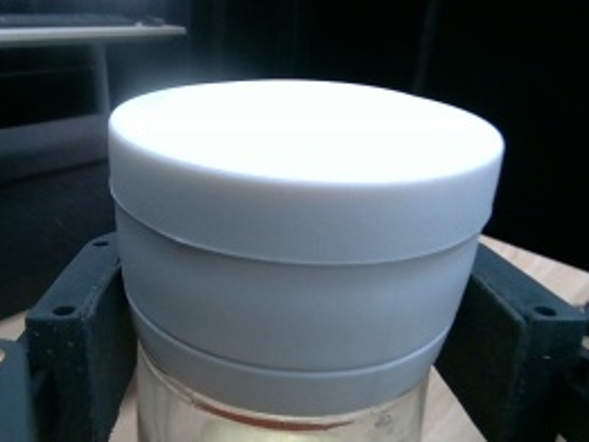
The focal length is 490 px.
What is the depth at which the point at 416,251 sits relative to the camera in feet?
0.204

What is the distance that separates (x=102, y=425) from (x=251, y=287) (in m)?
0.036

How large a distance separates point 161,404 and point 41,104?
2.012 metres

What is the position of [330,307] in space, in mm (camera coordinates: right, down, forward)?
(4, 11, 62)

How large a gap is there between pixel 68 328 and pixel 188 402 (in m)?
0.021

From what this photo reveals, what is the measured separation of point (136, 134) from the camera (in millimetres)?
63

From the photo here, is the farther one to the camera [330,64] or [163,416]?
[330,64]

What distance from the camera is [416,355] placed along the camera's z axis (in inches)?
2.86

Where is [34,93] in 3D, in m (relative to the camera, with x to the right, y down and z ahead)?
(-0.980, -0.486, 1.748)

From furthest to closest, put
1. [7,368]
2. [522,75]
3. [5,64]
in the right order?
[5,64] > [522,75] > [7,368]

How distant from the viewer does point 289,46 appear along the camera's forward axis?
1515 millimetres

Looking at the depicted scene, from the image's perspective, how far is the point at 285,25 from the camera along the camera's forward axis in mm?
1502

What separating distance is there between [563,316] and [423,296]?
2.3cm

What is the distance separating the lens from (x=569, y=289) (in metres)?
0.489

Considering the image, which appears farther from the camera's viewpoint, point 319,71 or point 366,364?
point 319,71

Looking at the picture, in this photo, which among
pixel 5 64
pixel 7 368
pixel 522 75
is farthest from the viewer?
pixel 5 64

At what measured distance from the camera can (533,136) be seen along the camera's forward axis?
1161 mm

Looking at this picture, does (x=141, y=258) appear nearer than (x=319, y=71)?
Yes

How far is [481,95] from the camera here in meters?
1.219

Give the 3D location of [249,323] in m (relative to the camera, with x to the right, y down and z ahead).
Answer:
(-0.006, 0.013, 0.062)

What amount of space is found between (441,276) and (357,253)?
0.051 ft

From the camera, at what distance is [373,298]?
0.206ft
